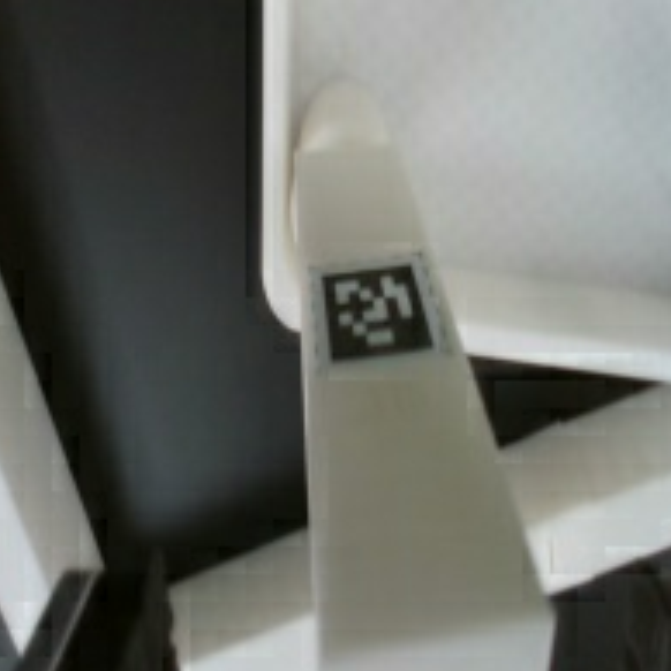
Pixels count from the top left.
The real-world distance between the spot at (x=520, y=613) and the spot at (x=416, y=503) is approximately 1.8cm.
The real-world distance between the spot at (x=143, y=489) and the spot at (x=226, y=323) is approximately 5.9cm.
The z-distance from the camera to the spot at (x=520, y=613) is 7.3cm.
From where the picture was taken, the spot at (x=226, y=323) is about 21.7cm away.
Between the spot at (x=416, y=503) and the spot at (x=216, y=382), the object deeper in the scene is the spot at (x=216, y=382).
The spot at (x=143, y=489) sits 23.8cm from the camera.
